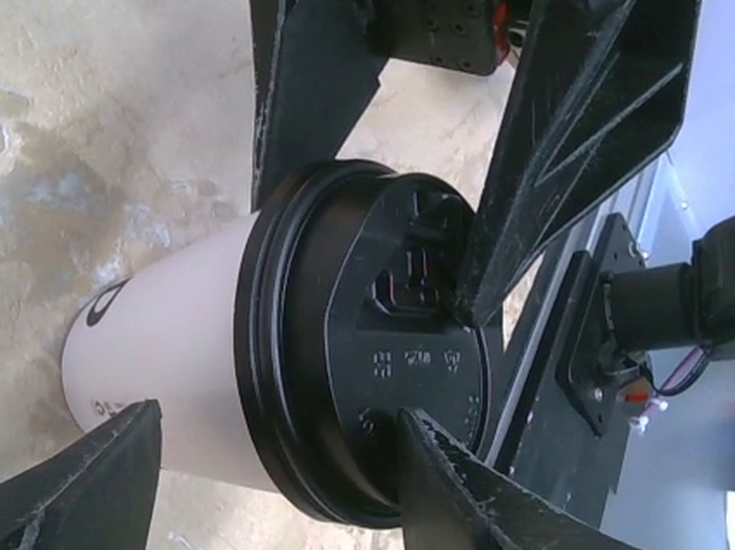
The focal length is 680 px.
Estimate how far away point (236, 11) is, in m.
0.30
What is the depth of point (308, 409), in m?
0.13
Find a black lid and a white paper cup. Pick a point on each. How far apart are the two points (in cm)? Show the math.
Black lid: at (348, 332), depth ≈ 13.6 cm
White paper cup: at (153, 336), depth ≈ 17.0 cm
Difference in the image plane ≈ 4.7 cm
Depth difference = 17.0 − 13.6 = 3.4 cm
Distance = √(difference in the image plane² + depth difference²) = √(4.7² + 3.4²) = 5.8 cm
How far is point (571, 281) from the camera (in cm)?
50.7
